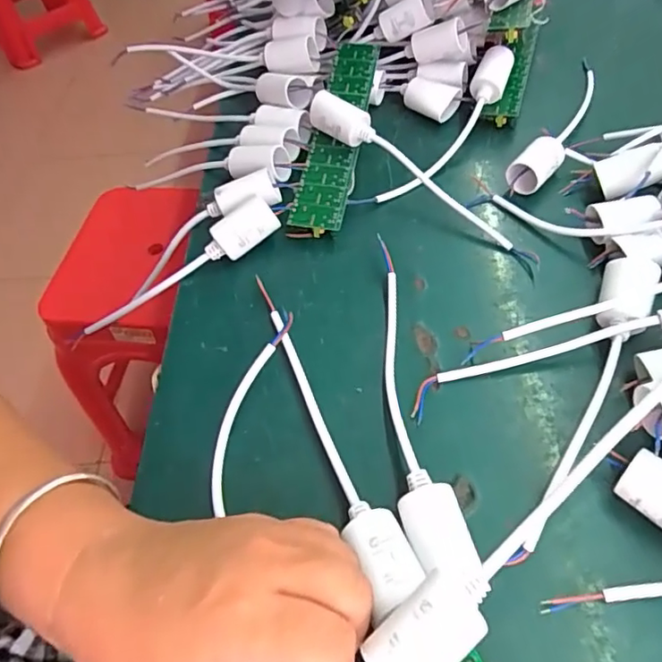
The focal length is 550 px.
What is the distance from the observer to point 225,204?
394 mm

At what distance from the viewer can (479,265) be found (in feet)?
1.23

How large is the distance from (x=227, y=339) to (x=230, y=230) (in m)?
0.08

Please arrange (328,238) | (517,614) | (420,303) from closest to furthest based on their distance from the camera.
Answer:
(517,614), (420,303), (328,238)

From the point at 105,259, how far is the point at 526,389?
67.6cm

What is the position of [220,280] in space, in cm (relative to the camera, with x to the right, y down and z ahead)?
(-7.8, -3.8, 38.7)

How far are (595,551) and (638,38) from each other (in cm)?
52.9

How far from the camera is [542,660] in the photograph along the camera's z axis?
0.830ft

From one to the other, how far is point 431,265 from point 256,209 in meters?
0.13

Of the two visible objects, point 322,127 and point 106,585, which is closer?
point 106,585

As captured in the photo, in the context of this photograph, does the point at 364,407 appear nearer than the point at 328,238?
Yes

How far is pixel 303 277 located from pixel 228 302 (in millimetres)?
54

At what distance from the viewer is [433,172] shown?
421 millimetres

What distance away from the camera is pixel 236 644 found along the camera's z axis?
0.20 metres

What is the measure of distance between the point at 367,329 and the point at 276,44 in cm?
29.6

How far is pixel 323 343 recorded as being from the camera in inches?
13.71

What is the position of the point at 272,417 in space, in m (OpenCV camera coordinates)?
(-0.033, 0.047, 0.323)

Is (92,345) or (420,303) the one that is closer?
(420,303)

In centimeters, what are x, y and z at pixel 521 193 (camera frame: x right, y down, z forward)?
(14.4, -10.5, 39.9)

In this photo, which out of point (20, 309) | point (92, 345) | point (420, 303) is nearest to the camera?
point (420, 303)

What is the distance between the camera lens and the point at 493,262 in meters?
0.37

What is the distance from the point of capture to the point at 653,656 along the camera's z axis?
0.811 ft

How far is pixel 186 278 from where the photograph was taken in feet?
1.28
